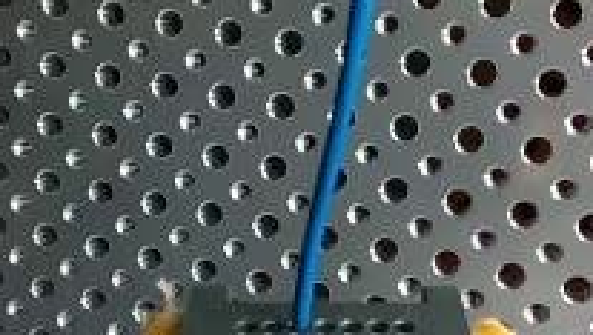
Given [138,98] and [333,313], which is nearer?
[333,313]

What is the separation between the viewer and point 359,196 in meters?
0.275

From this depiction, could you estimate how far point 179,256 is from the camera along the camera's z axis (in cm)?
29.5

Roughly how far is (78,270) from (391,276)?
0.112 meters

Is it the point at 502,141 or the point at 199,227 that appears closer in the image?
the point at 502,141

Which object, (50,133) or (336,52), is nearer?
(336,52)

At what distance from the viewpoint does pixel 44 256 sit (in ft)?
1.015

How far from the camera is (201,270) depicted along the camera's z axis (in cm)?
29.8

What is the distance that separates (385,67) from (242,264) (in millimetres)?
82

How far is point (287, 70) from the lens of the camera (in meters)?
0.273

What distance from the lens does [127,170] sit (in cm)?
29.6

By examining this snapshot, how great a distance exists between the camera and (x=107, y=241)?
0.302 meters

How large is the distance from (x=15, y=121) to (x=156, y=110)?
0.173 feet

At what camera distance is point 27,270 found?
0.312 meters

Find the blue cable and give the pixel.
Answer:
(342, 95)

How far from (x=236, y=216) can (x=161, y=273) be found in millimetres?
35

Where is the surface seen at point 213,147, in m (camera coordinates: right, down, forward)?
(-0.028, -0.007, 0.287)

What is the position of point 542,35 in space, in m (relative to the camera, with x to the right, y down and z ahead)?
(0.071, -0.038, 0.252)
